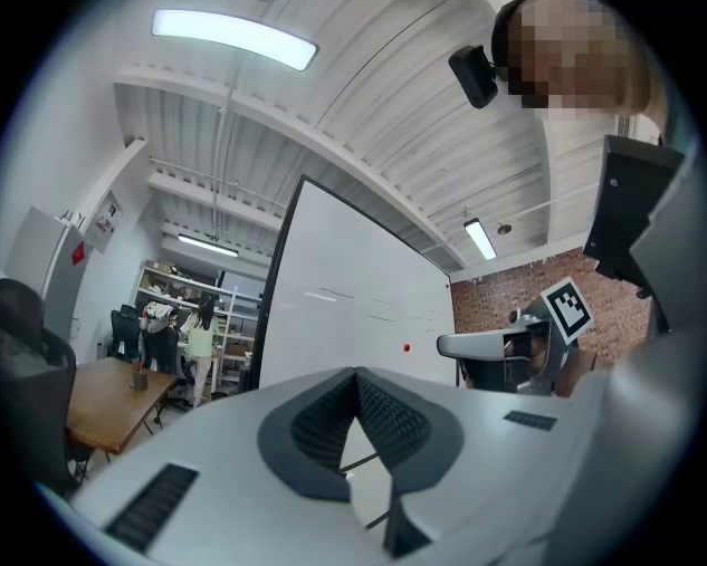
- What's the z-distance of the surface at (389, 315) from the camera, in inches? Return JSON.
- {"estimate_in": 27.1}
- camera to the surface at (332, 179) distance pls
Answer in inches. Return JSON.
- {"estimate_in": 79.2}
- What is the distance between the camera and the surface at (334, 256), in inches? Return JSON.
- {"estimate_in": 22.3}
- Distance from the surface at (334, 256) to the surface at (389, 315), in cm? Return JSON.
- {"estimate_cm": 33.5}
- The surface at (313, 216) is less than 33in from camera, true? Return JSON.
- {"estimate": true}
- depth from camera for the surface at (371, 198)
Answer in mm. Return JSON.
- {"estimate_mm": 2310}
